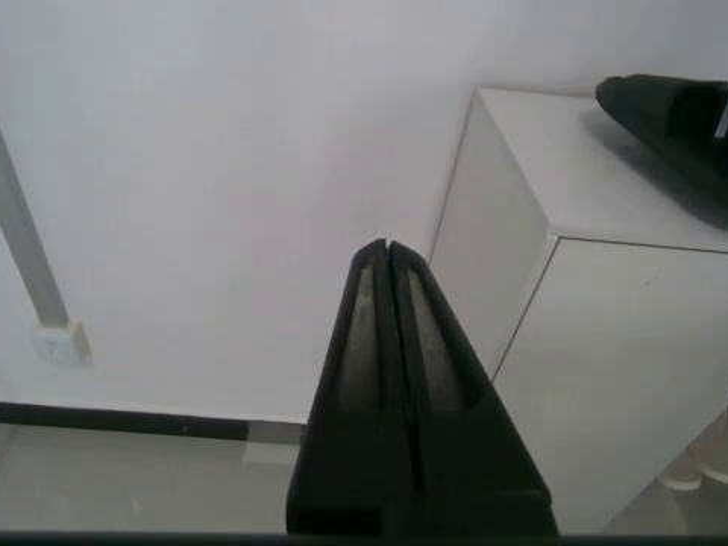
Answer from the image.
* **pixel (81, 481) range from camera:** 86.3 centimetres
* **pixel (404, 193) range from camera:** 61.6 centimetres
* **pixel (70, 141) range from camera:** 56.1 centimetres
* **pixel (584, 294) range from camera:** 35.1 centimetres
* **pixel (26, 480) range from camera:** 85.3 centimetres
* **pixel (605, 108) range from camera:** 43.3 centimetres
